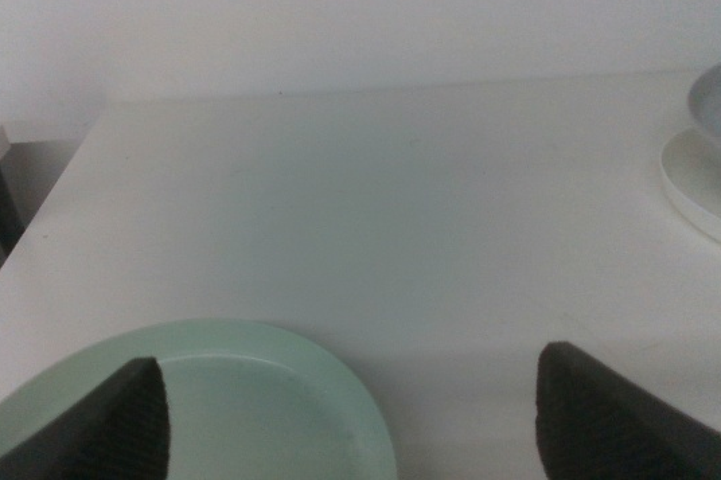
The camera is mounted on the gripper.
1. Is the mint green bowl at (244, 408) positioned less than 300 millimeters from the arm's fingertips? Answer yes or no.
yes
